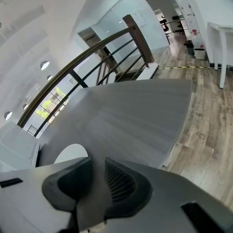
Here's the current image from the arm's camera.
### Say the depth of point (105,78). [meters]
1.070 meters

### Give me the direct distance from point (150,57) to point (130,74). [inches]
31.1 inches

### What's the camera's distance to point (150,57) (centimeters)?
160.7 centimeters

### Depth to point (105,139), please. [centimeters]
16.7 centimeters

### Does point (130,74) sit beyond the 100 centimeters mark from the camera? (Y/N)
Y

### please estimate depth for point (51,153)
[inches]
9.8 inches

